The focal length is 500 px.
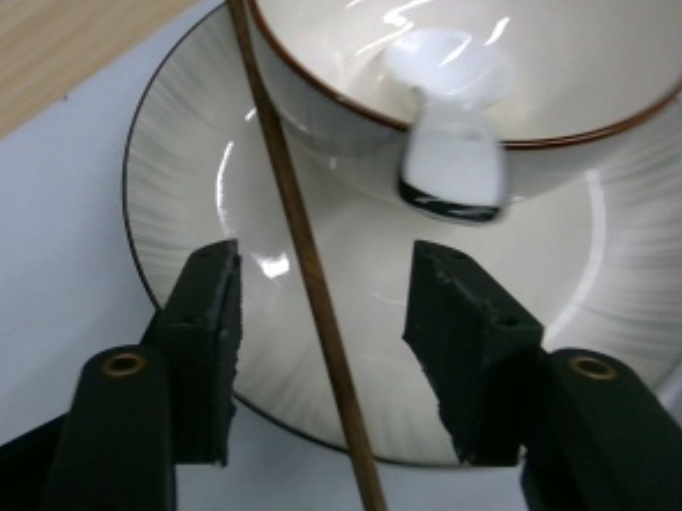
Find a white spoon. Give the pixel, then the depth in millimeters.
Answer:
(451,146), 88 millimeters

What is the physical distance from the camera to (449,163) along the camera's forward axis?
0.085 meters

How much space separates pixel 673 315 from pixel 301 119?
0.386 feet

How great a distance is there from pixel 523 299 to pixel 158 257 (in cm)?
11.6

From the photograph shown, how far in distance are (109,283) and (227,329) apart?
10.5 cm

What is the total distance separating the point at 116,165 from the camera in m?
0.184

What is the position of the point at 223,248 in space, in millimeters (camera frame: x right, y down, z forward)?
(-24, -1, 98)

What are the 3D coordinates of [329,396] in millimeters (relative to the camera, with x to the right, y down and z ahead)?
(-4, 41, 147)

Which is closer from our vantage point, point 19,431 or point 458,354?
point 458,354

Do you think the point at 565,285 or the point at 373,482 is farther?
the point at 565,285

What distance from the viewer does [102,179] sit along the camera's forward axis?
0.595ft

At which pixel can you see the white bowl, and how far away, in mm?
(532, 42), 163 mm

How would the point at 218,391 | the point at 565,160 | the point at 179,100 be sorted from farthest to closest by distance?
1. the point at 179,100
2. the point at 565,160
3. the point at 218,391

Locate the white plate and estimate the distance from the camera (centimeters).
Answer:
[186,169], 16.7 centimeters

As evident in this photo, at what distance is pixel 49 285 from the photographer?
164 mm

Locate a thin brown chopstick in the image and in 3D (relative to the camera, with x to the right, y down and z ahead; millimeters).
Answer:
(290, 190), at (-19, -23, 179)

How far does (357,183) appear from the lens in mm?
142

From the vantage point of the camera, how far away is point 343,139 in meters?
0.120

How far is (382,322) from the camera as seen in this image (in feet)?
0.540

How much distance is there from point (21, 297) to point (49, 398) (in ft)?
0.123

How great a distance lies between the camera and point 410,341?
0.103m
